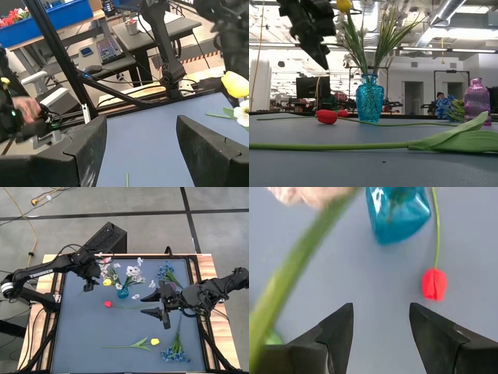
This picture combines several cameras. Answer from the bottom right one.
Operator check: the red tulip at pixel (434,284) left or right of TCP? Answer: right
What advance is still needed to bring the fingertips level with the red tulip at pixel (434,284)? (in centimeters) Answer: 13.7 cm
